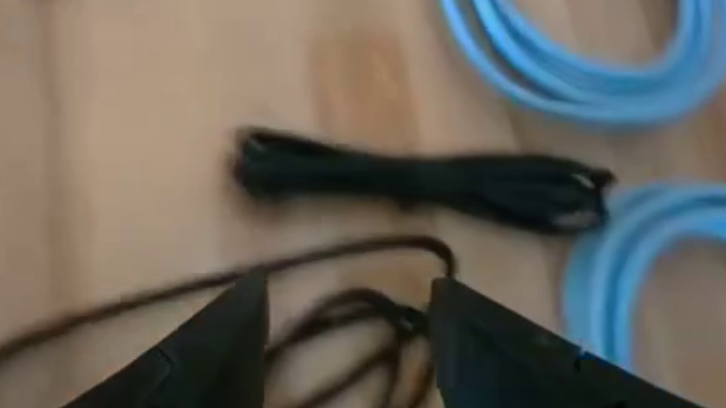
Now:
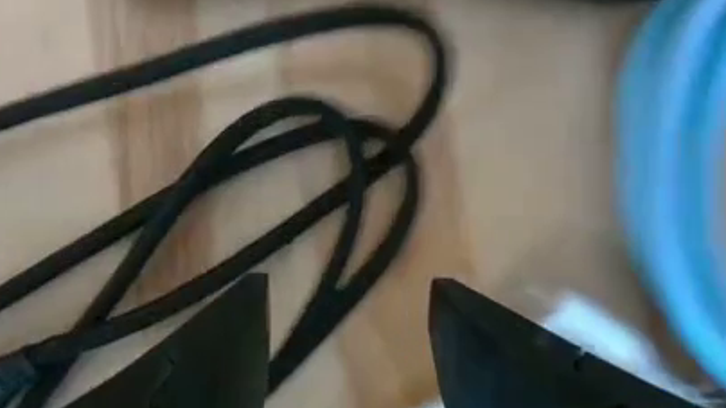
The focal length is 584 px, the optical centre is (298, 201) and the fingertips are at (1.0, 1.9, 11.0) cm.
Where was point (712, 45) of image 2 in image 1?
[618, 262]
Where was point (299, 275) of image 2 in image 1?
out of view
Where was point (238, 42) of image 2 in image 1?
[316, 253]
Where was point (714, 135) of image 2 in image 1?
[624, 317]
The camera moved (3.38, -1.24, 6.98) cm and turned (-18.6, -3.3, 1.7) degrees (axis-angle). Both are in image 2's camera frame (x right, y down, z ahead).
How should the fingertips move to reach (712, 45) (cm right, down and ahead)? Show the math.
Same point in image 1: (618, 262)
Lens distortion: small
Without the rotation = (618, 262) rotated by (18.6, 3.3, -1.7) degrees = (670, 58)
Disparity in x = 670 - 712 = -42 px
Pixels from centre = 670 - 298 = 372 px
Depth = (focal length × move right - pixels from centre × move ahead) / disparity = (584 × 3.38 - 372 × 6.98) / (-42) = (1973.92 - 2596.56) / (-42) = -622.64 / (-42) = 14.8 cm
Right of the camera ≈ 10.7 cm
Down from the camera ≈ -4.0 cm
Offset = (right, down, depth) - fingertips = (10.7, -4.0, 14.8) - (1.0, 1.9, 11.0) = (9.7, -5.9, 3.8) cm
Between the fingers? no
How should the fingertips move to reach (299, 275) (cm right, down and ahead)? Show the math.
Same point in image 1: out of view, so can't triangulate
Depth by eye ≈ 14.7 cm
Right of the camera = (x - centre x) × depth / focal length = (299 - 298) × 14.7 / 584 = 0.0 cm
Down from the camera = (y - centre y) × depth / focal length = (275 - 201) × 14.7 / 584 = 1.9 cm
Offset = (right, down, depth) - fingertips = (0.0, 1.9, 14.7) - (1.0, 1.9, 11.0) = (-1.0, 0.0, 3.7) cm
Between the fingers? no
